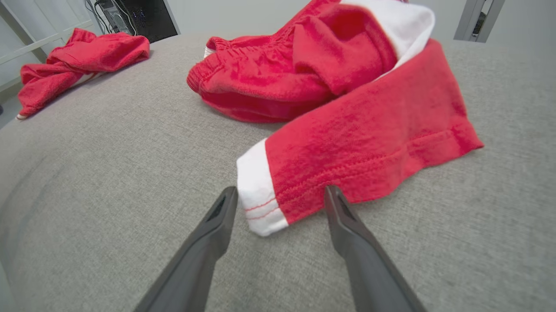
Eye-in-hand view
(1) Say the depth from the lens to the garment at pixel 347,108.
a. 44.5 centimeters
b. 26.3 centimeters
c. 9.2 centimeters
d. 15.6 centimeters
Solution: c
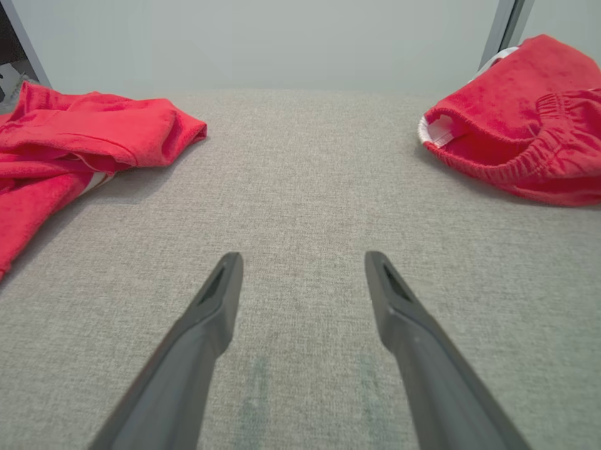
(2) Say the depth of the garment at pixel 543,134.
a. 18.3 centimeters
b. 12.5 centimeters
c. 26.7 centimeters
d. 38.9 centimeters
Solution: a
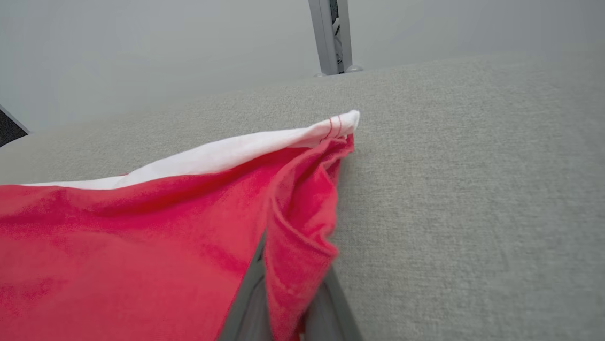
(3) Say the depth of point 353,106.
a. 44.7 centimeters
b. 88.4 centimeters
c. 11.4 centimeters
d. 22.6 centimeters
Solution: d
